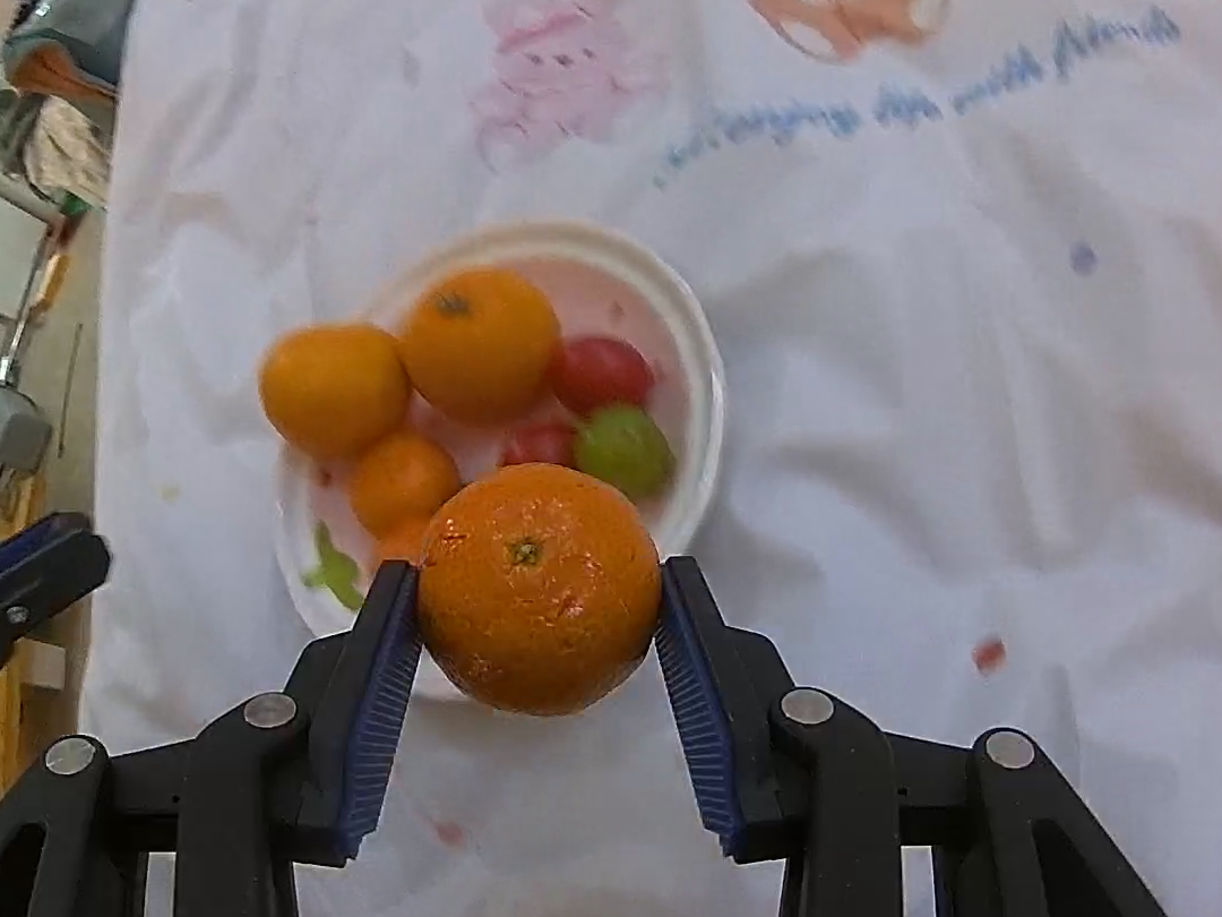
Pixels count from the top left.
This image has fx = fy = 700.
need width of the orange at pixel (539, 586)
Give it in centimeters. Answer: About 4.0 centimetres.
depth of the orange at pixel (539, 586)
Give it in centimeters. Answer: About 10.6 centimetres.
